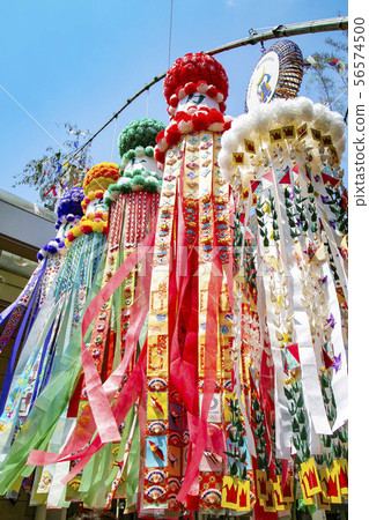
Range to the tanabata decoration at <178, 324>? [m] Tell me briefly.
It's about 4.4 m away.
